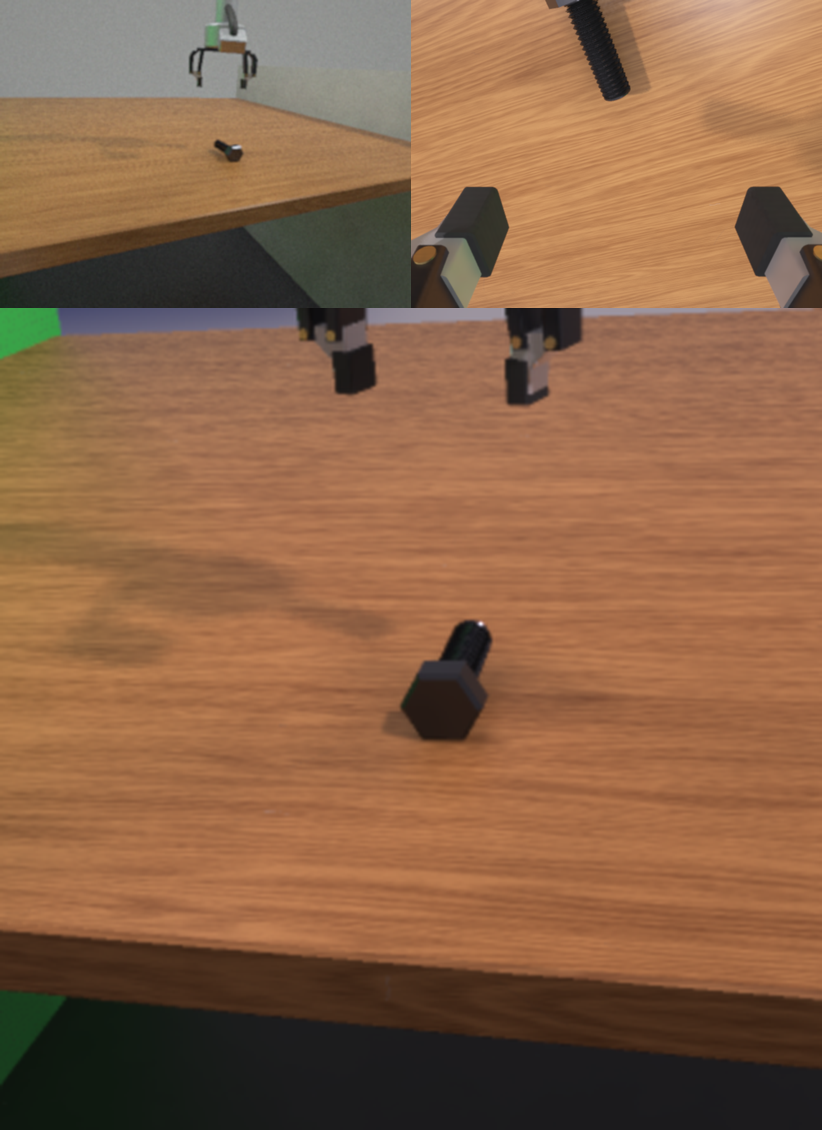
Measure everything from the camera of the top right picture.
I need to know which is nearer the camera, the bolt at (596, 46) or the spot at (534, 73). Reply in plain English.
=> The bolt at (596, 46) is closer.
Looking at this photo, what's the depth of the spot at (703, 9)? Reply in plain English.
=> Roughly 180 mm from the viewpoint.
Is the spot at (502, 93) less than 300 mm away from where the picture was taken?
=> Yes
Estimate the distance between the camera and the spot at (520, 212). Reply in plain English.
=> Somewhere near 284 mm.
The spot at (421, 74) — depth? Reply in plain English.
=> It's roughly 204 mm from the lens.
